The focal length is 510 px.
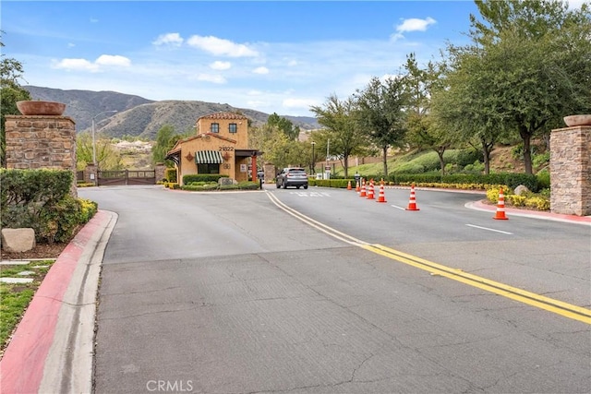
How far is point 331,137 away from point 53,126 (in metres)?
39.4

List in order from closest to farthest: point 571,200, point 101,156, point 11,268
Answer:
point 11,268, point 571,200, point 101,156

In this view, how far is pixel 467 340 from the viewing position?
4.78 meters

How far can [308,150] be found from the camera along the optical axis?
71.6 metres

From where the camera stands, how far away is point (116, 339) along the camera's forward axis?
16.5 ft

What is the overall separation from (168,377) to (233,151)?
40.7 meters

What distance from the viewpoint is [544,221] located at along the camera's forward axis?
15344mm

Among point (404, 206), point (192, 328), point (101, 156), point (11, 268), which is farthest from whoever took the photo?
point (101, 156)

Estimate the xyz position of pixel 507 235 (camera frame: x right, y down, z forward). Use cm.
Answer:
(495, 91, 1191)

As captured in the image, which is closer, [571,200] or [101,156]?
[571,200]

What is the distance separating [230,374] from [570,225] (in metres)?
13.3

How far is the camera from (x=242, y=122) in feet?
175

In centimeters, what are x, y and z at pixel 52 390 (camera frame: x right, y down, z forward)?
(-188, 150, 393)

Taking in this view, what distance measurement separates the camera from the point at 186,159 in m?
42.5

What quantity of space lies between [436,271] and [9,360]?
5767mm

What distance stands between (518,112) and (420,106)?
27095mm

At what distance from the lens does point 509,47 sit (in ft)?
81.5

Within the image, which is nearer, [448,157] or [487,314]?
[487,314]

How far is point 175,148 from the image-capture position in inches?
1868

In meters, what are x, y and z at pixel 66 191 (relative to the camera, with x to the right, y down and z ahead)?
(-4.75, -0.12, 10.59)

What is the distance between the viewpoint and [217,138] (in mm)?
43375

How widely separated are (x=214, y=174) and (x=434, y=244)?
106 ft

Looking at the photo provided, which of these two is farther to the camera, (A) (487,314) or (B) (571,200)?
(B) (571,200)
